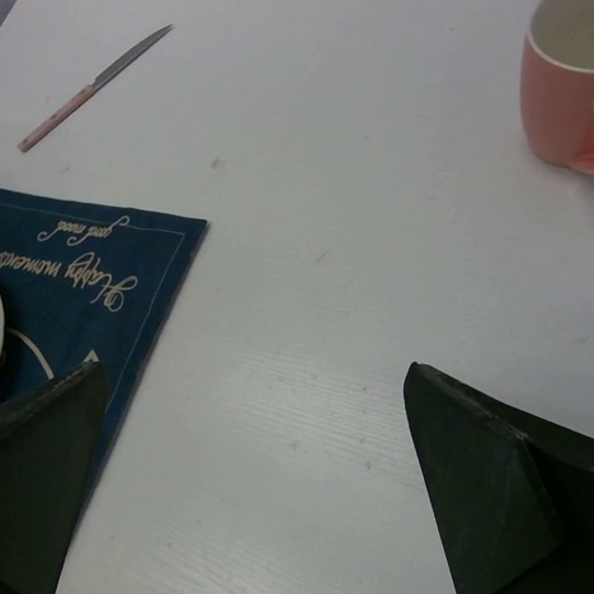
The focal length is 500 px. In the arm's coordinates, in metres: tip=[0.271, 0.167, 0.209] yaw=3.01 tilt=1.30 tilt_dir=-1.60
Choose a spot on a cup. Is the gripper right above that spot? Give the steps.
Cup: pixel (593, 51)
Where the gripper would land: (367, 459)
Error right in the picture ≈ 0.173 m
Error up in the picture ≈ 0.232 m
Picture right, in the arm's axes = (cos(yaw), sin(yaw)) = (cos(3.01), sin(3.01)) = (-0.991, 0.131)
Picture up, in the arm's axes = (-sin(yaw), cos(yaw)) = (-0.131, -0.991)
Move = error right × picture right + error up × picture up = 0.173 × (-0.991, 0.131) + 0.232 × (-0.131, -0.991) = (-0.202, -0.207) m
Goal = tip + move = (0.271, 0.167) + (-0.202, -0.207) = (0.069, -0.040) m
Length of the move = √((-0.202)² + (-0.207)²) = 0.289 m
Lined up (within 0.02 m)? 0.289 ≥ 0.02, so no
